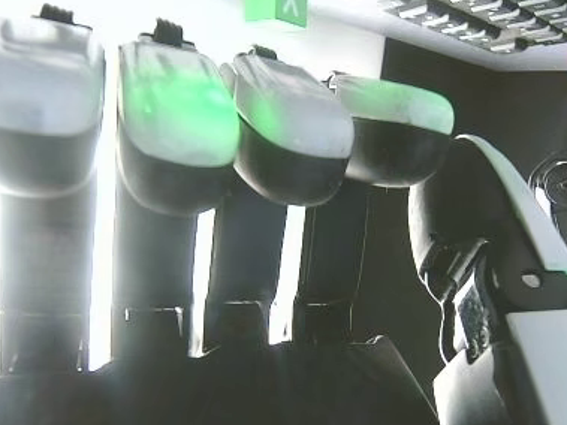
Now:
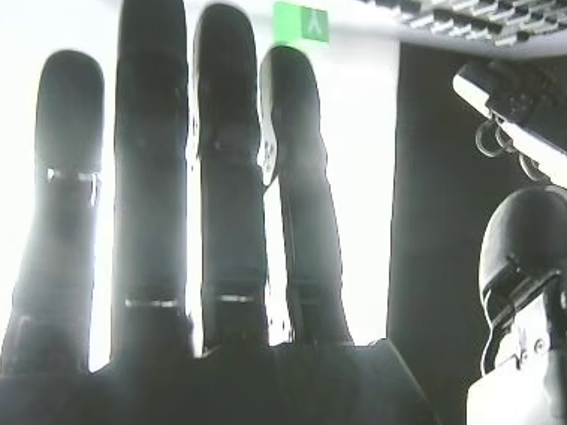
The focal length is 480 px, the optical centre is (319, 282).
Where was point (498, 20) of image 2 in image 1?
[499, 21]
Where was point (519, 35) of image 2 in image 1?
[518, 42]
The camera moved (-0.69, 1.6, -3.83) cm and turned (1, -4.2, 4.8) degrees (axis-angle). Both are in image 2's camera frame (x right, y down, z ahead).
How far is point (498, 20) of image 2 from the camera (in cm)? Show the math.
Same point in image 1: (499, 21)
Lens distortion: too large to triangulate
Depth by eye ≈ 27.4 cm
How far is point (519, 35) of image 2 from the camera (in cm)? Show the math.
Same point in image 1: (518, 42)
Lens distortion: too large to triangulate
Depth by eye ≈ 30.9 cm
